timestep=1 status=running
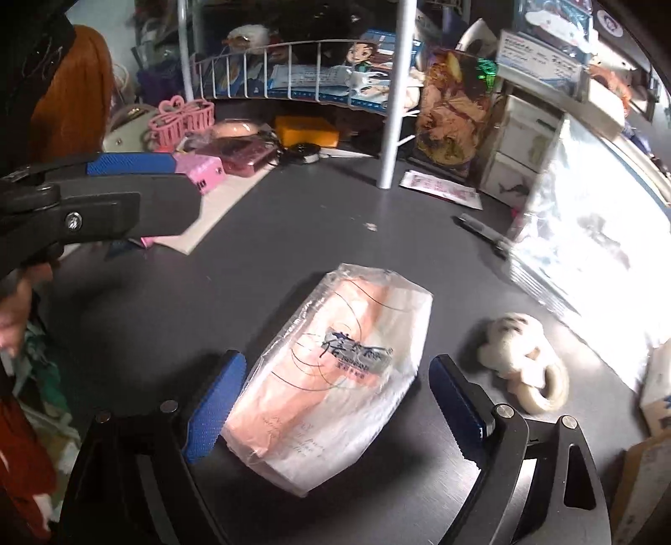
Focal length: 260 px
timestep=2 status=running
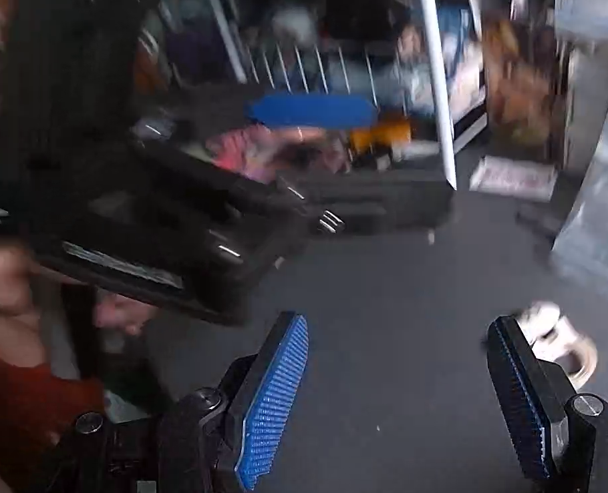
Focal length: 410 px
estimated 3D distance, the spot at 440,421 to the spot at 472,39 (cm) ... 34.0
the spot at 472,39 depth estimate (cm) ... 33.7
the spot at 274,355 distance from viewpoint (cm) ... 10.1
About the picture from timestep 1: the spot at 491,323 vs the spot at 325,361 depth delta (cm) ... 2.2
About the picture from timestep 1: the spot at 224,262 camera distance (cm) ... 16.9
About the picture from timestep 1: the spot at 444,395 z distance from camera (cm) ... 9.3
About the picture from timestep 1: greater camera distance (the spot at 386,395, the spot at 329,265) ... spot at 329,265
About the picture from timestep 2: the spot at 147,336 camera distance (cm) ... 38.2
